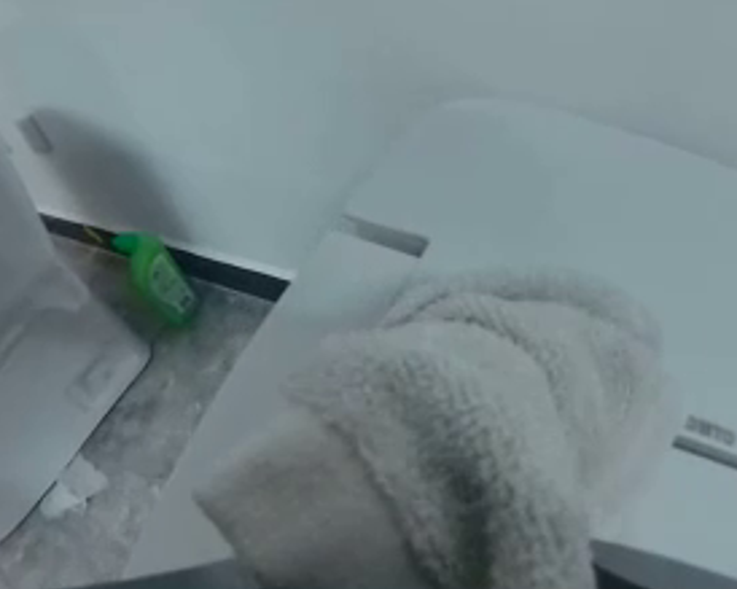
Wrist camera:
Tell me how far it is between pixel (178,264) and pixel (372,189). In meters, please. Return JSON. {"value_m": 0.747}
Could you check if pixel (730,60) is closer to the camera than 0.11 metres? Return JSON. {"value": false}
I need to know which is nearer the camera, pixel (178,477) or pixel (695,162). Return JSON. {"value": "pixel (178,477)"}
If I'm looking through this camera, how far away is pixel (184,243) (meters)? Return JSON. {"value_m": 0.775}
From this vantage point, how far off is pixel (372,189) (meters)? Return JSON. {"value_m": 0.209}
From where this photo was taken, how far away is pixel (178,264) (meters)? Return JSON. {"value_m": 0.842}
